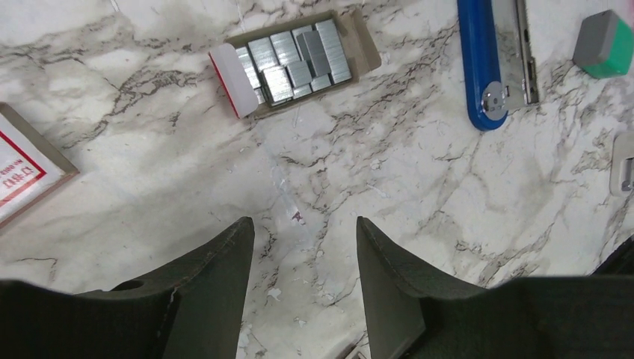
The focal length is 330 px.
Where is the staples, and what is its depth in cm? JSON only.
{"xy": [294, 63], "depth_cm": 17.3}
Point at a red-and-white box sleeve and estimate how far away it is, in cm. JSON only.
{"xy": [19, 167], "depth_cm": 12.5}
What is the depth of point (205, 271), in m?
0.085
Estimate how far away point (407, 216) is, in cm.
22.5
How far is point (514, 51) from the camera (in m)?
0.214
